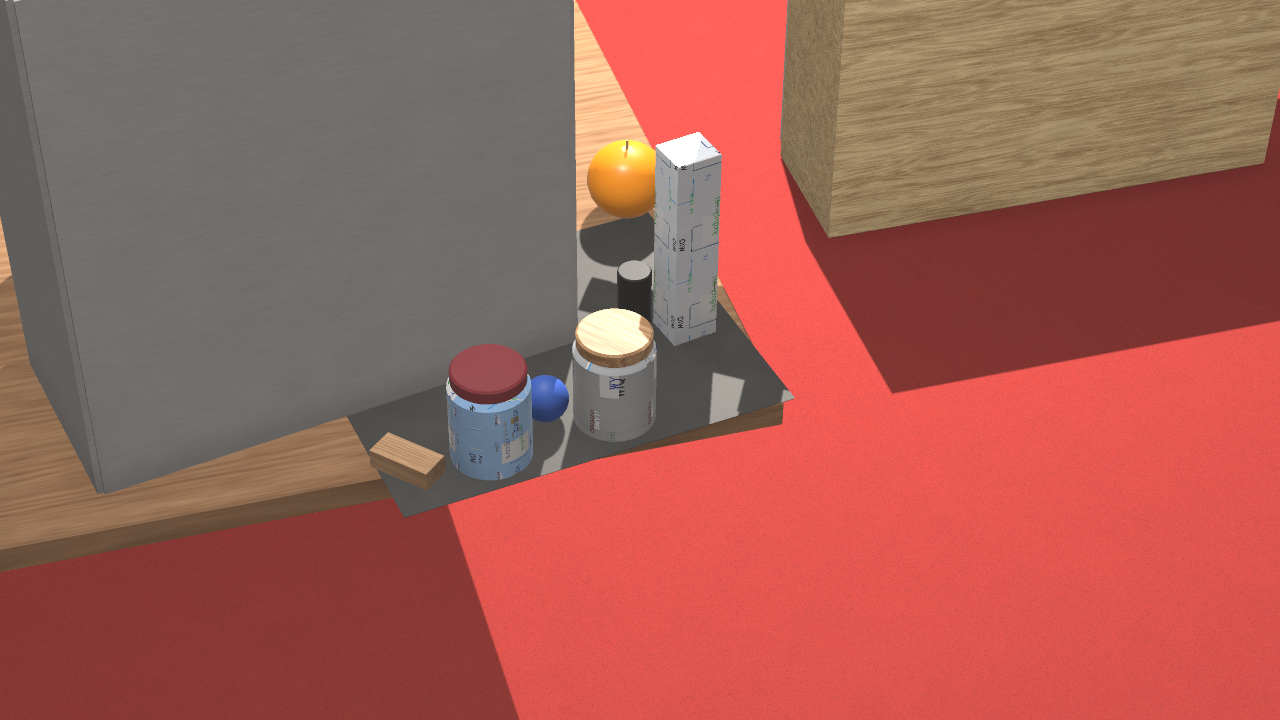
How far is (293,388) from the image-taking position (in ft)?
7.015

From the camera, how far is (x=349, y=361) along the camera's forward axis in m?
2.151

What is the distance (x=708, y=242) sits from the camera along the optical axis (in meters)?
2.210

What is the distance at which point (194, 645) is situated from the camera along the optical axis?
110.37 inches

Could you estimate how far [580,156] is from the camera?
2.510 m

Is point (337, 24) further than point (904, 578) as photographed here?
No

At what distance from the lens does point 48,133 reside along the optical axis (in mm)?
1866

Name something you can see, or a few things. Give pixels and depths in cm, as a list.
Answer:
- ball [548,398]: 215.5 cm
- box [686,237]: 219.2 cm

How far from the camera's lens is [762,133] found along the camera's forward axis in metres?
3.627

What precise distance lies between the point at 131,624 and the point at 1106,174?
155.5 cm

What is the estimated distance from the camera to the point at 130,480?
6.921 ft

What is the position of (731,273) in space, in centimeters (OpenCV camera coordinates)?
(12.8, -12.1, 335.9)

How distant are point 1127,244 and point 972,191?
0.232 meters

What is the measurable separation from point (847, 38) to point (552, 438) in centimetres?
121.0

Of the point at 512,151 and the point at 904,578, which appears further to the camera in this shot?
the point at 904,578

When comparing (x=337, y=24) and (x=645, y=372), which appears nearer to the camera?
(x=337, y=24)

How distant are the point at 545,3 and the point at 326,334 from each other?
1.163 ft

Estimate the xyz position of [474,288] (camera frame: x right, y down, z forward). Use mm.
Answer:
(-150, -65, 2173)
